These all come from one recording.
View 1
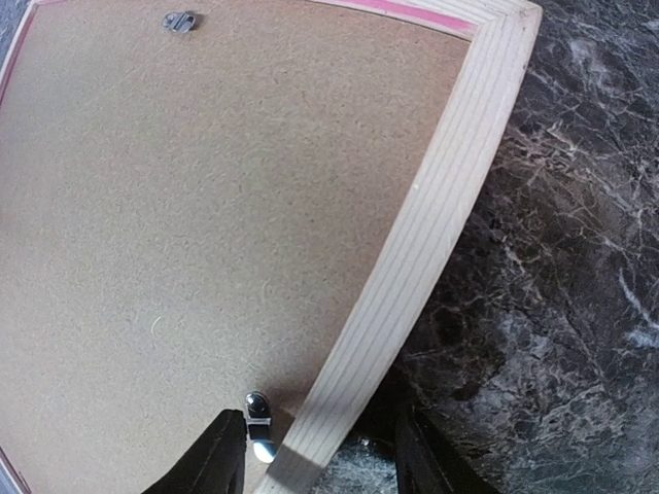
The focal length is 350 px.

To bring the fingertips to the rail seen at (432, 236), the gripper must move 2.8 centimeters right, 5.2 centimeters up and 1.7 centimeters forward.
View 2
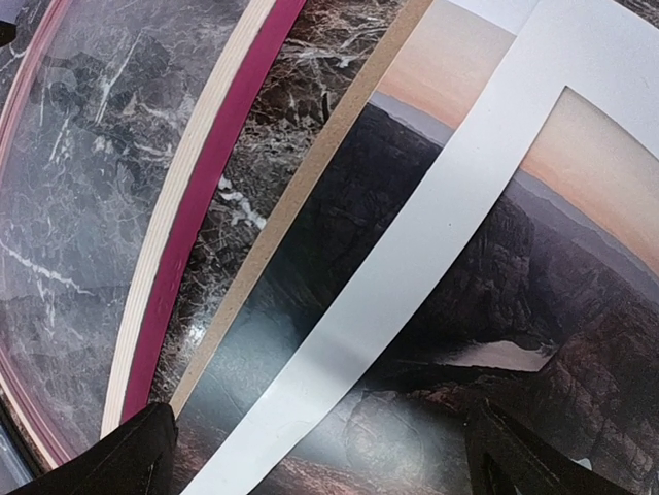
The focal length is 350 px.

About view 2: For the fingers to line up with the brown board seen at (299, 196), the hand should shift 0.9 centimeters left.
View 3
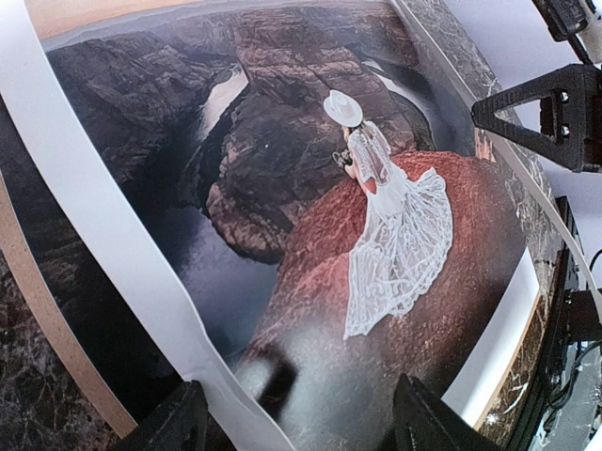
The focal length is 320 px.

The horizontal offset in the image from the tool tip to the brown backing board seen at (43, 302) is 8.0 centimeters left.
